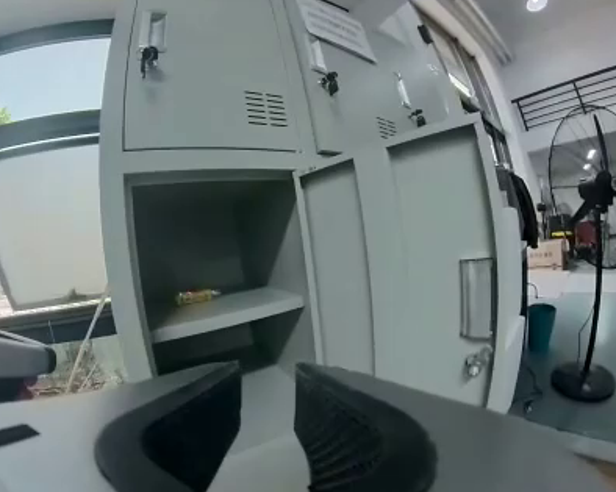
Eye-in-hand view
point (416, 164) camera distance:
27 centimeters
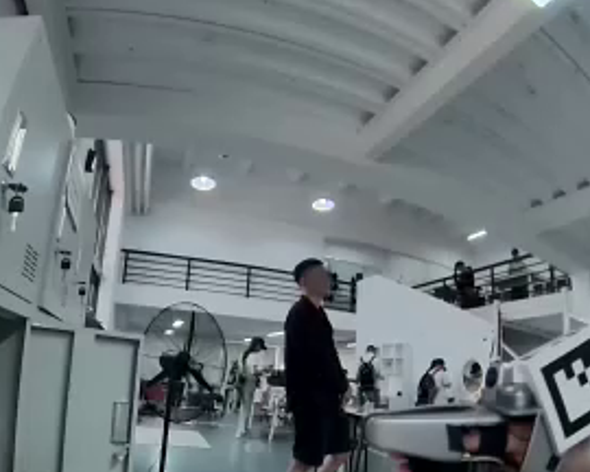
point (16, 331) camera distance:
46 centimeters
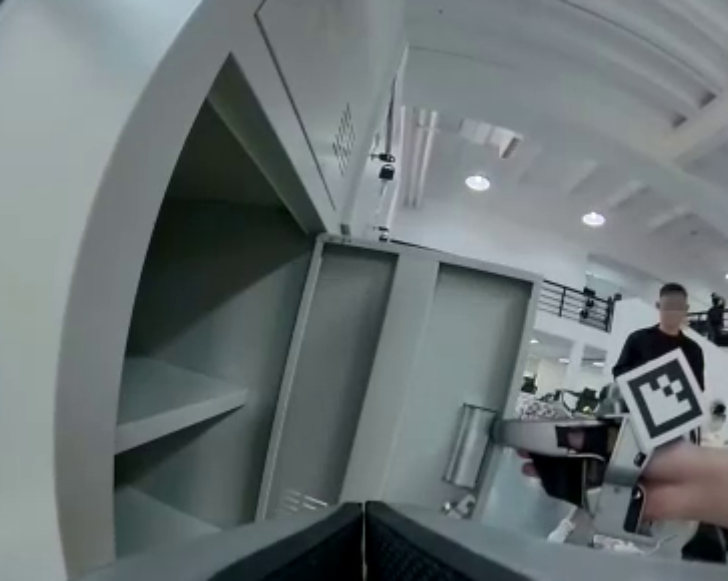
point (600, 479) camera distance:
20 centimeters
